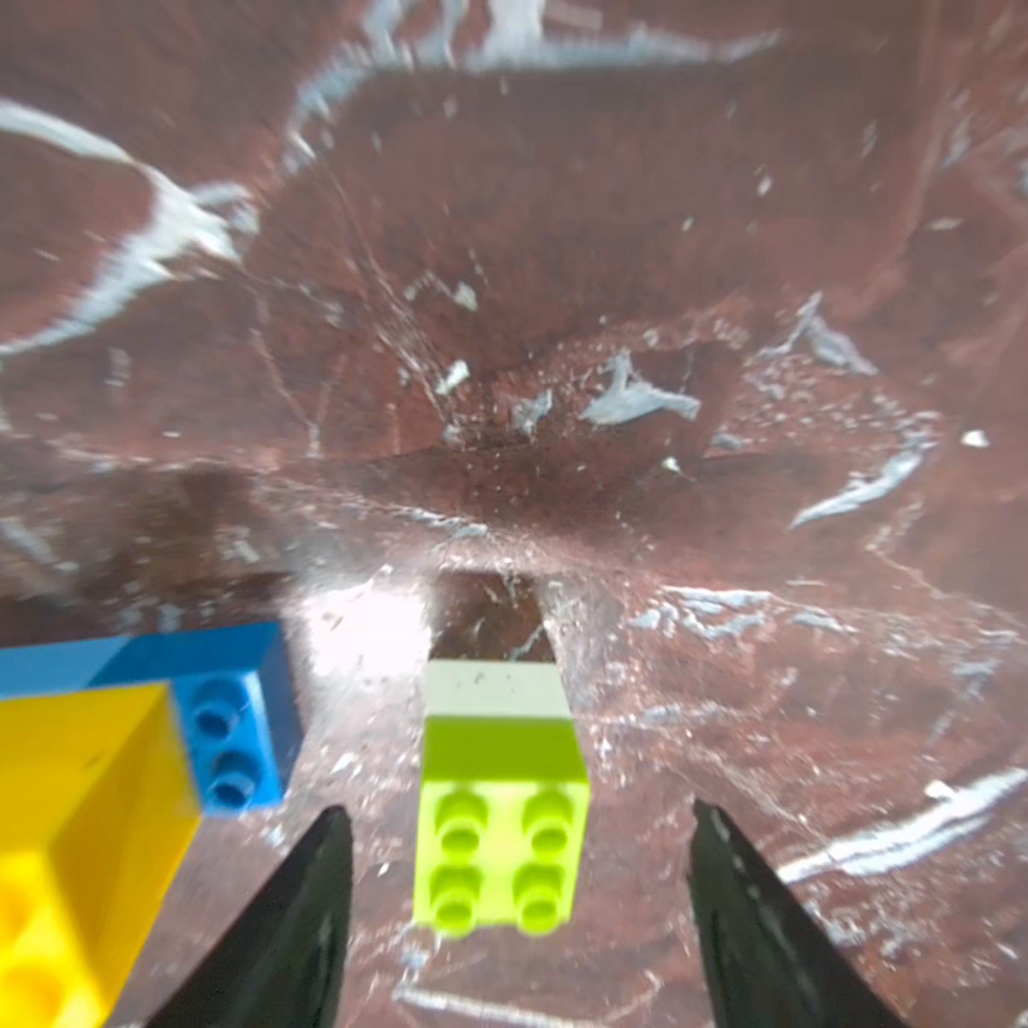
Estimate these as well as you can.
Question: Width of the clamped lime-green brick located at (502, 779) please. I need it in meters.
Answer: 0.031

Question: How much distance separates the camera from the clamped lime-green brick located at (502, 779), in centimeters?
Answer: 10.7

